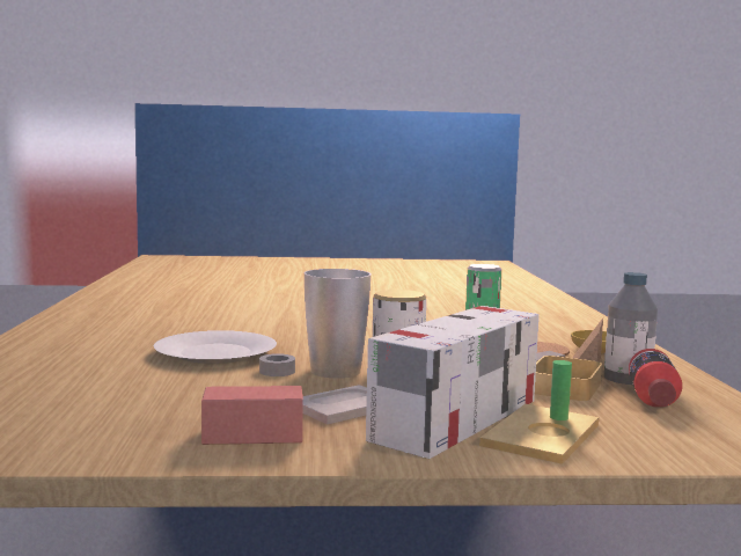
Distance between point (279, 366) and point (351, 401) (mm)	168
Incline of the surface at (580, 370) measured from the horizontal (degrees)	90
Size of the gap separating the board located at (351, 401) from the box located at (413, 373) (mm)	38
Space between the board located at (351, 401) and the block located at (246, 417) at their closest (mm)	29
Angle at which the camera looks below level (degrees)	9
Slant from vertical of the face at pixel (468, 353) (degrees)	0
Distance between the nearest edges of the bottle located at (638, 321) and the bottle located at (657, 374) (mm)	14
